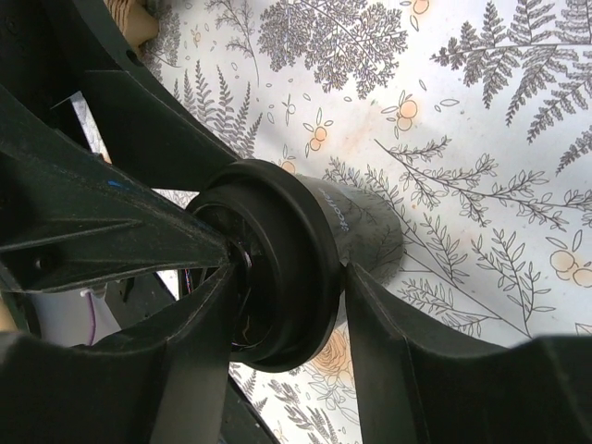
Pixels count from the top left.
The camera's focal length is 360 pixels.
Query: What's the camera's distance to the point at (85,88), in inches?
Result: 6.3 in
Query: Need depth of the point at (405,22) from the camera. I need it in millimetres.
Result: 196 mm
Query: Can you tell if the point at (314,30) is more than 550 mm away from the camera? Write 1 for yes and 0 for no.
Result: 0
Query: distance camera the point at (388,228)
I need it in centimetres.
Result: 19.8 cm
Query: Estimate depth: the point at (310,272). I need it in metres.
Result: 0.136 m
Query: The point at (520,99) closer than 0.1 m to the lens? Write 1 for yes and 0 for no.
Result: 0
